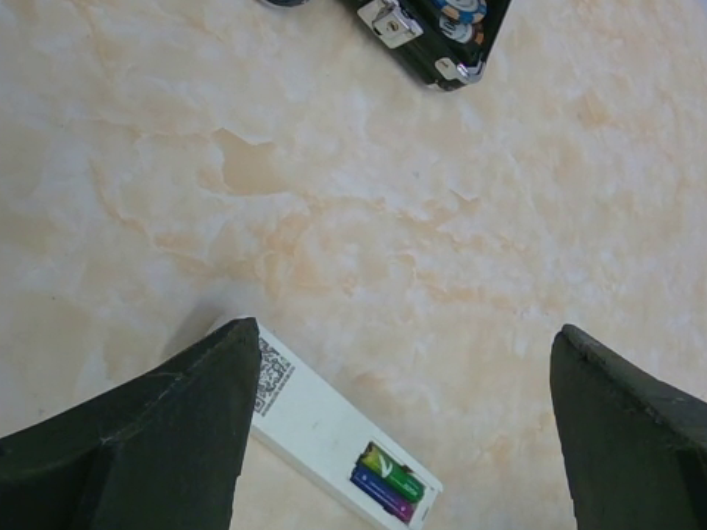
how far is pixel (510, 385) from pixel (181, 463) in real life
[A] 7 inches
[B] 41 inches
[C] 23 inches
[D] 13 inches

[D] 13 inches

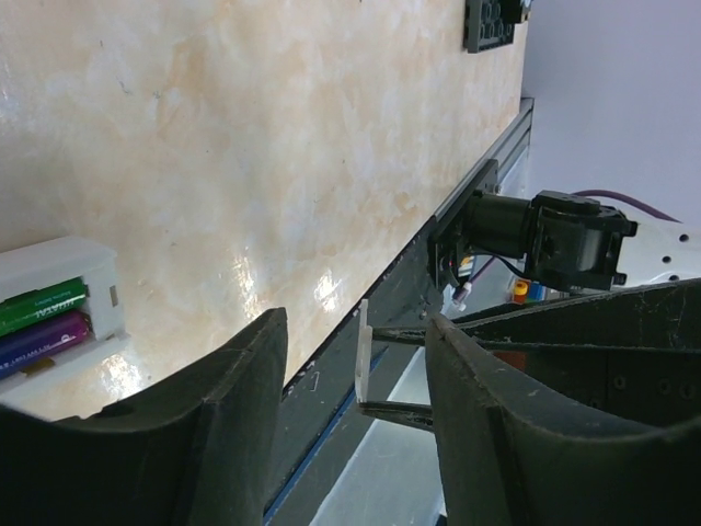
how far is pixel (324, 130) from pixel (294, 413) in real life
[A] 7 inches
[B] 5 inches

[A] 7 inches

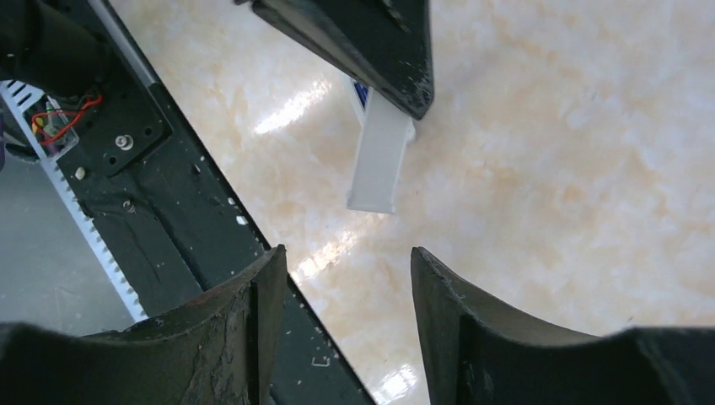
how far is pixel (196, 50) from pixel (316, 224) in real life
[A] 13 inches
[B] 4 inches
[C] 2 inches
[D] 7 inches

[D] 7 inches

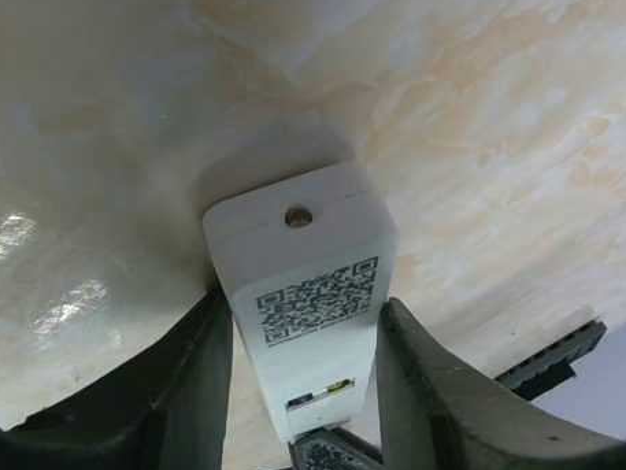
how far is pixel (495, 56) from pixel (93, 261) in real life
[A] 3 inches
[B] 2 inches

[A] 3 inches

